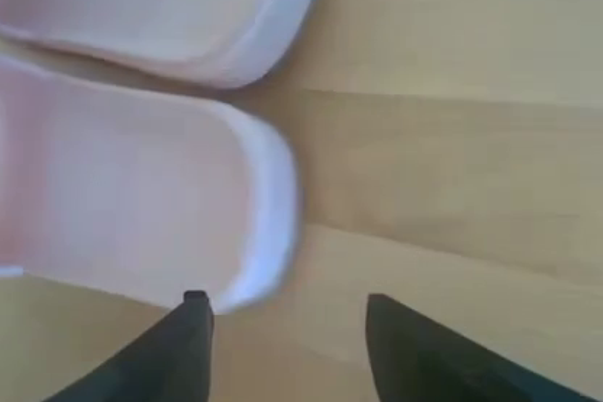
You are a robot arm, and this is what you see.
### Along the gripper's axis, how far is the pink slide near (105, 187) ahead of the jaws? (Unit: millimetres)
104

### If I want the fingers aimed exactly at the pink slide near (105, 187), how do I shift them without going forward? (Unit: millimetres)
left 77, up 4

